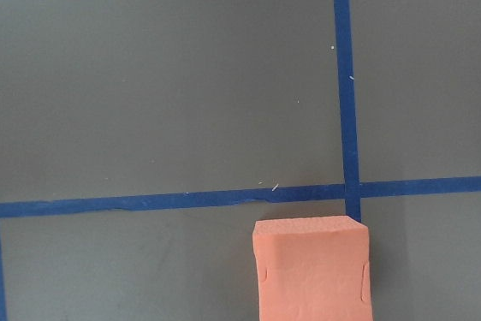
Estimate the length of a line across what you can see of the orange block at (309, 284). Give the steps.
Physical size ~ 5.7 cm
Opposite edges: (259, 287), (369, 281)
Size in pixels = sqrt((369 - 259)**2 + (287 - 281)**2) = 110 px
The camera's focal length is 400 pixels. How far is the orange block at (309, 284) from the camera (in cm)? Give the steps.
Distance from the camera = focal length * physical size / size in pixels = 400 * 5.7 / 110 = 20.7 cm
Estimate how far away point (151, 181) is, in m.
0.255
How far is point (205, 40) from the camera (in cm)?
24.8
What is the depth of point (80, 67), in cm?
24.9
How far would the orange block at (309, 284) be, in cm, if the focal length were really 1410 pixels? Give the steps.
Distance from the camera = focal length * physical size / size in pixels = 1410 * 5.7 / 110 = 73.1 cm
